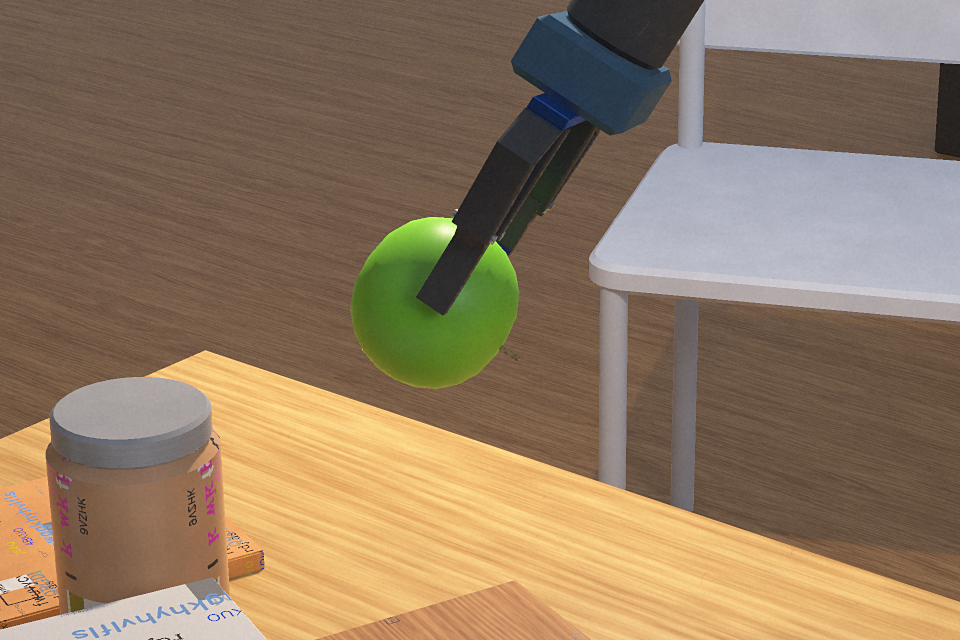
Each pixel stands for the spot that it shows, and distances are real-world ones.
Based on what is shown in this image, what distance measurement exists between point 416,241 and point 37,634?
247mm

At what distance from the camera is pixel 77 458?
103.3cm

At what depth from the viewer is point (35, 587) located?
1179 mm

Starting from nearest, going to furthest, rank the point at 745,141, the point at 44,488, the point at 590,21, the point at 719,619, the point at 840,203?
the point at 590,21 < the point at 719,619 < the point at 44,488 < the point at 840,203 < the point at 745,141

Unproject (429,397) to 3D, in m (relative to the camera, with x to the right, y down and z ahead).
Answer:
(-0.068, 0.104, 3.113)

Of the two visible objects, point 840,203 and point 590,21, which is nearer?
point 590,21

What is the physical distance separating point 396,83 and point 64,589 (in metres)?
3.485

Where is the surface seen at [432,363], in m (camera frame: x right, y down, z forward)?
(-0.022, 0.020, 1.063)

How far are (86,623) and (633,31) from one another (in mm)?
350

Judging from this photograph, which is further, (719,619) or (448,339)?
(719,619)

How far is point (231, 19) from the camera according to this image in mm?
4971

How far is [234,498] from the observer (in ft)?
4.244

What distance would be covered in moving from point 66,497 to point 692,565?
0.347 m

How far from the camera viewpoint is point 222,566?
3.536 feet

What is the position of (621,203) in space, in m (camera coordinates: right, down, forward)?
(0.234, -0.193, 3.833)

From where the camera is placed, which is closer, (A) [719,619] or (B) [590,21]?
(B) [590,21]

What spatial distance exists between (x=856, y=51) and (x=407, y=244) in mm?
1554

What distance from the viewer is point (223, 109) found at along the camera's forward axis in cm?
435.7

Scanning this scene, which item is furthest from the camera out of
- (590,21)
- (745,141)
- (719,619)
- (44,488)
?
(745,141)

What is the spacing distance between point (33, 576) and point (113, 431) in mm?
189

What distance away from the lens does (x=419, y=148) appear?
4.121 meters

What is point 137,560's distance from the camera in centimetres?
104.2

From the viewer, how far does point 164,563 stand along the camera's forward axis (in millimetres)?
1046
